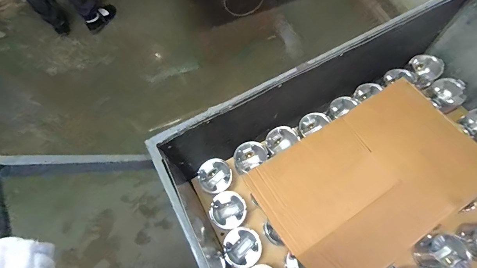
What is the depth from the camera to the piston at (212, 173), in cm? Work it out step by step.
Edge pixels: (214, 158), (214, 194)
Physical span across the line of sight ≈ 12.0 cm
Apparent span = 194 − 158 = 36 px
Focal length ≈ 280 px
Distance = focal length × physical span ÷ apparent span = 280 × 12.0 ÷ 36 = 93.3 cm
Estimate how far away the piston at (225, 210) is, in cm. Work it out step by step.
Edge pixels: (227, 190), (227, 230)
Physical span across the line of sight ≈ 12.7 cm
Apparent span = 230 − 190 = 40 px
Distance = focal length × physical span ÷ apparent span = 280 × 12.7 ÷ 40 = 88.9 cm
